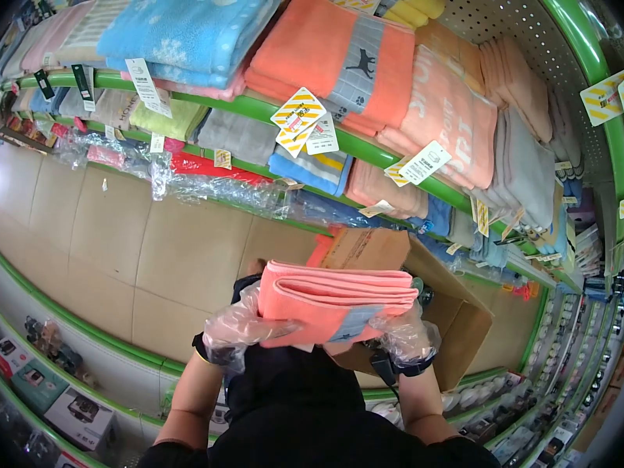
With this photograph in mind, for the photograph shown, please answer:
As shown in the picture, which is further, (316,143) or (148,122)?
(148,122)

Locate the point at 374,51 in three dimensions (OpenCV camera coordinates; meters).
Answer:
(0.081, -0.235, 0.237)

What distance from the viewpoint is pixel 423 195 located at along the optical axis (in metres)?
0.542

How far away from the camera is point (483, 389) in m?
1.586

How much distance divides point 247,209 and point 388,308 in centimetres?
72.4

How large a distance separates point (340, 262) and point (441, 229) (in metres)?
0.341

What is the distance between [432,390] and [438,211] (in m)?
0.527

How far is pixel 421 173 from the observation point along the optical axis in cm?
29.8

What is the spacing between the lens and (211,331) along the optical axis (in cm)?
28.2

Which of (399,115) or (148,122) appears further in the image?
(148,122)

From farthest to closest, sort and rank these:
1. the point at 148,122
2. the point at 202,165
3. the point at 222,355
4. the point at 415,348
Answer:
1. the point at 202,165
2. the point at 148,122
3. the point at 415,348
4. the point at 222,355

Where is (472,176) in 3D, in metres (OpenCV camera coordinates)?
(0.235, -0.082, 0.288)

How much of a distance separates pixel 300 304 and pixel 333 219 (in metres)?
0.684

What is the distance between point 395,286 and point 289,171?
374 millimetres

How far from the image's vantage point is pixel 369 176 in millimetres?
506

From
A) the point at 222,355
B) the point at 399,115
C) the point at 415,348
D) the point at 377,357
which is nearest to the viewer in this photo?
the point at 399,115

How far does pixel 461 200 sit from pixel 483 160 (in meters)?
0.114

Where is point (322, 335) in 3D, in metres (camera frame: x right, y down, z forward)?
(0.014, 0.136, 0.303)

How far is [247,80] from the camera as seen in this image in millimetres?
238

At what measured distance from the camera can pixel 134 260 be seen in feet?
3.538

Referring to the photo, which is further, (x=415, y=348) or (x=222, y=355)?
(x=415, y=348)

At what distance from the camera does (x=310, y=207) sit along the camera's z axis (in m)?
0.876

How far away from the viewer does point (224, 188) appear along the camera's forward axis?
31.29 inches
